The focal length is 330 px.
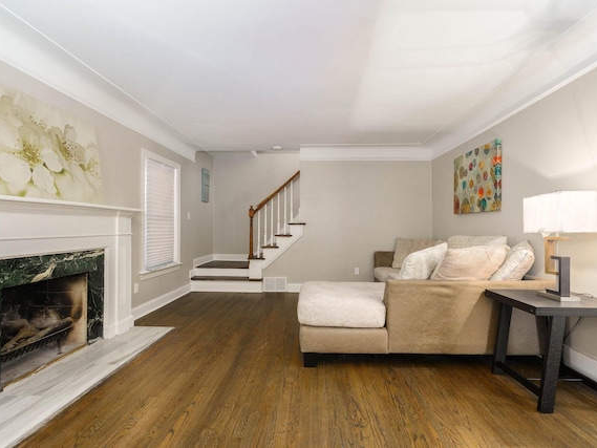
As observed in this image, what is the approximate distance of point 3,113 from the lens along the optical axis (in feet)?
7.49

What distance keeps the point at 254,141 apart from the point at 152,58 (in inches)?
101

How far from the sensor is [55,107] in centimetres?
275

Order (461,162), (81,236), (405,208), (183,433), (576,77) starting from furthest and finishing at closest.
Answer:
(405,208) → (461,162) → (81,236) → (576,77) → (183,433)

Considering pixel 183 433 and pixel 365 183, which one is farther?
pixel 365 183

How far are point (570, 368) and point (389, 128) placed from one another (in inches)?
125

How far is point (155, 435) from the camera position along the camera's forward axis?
5.85ft

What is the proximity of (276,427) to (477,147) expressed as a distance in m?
3.74

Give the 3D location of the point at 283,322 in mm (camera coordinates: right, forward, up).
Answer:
(-164, 3867, -1138)

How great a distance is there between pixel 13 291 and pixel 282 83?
9.12ft

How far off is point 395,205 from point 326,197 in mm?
1157

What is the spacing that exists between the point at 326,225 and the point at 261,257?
1.23 m

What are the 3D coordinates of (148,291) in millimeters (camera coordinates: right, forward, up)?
(-1902, 4316, -853)

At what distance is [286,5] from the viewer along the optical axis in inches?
77.5

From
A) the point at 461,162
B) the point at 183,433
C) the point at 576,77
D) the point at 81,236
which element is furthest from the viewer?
the point at 461,162

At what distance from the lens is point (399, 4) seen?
1.94 metres

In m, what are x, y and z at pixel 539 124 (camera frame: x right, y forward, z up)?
(2.10, 2.84, 0.87)

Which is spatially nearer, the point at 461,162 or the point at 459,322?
the point at 459,322

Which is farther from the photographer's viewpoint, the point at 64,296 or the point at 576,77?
the point at 64,296

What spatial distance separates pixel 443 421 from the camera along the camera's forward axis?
1.89 meters

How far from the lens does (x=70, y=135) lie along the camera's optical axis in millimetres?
2887

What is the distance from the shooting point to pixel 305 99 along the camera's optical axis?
135 inches

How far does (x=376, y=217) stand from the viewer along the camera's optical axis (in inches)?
221
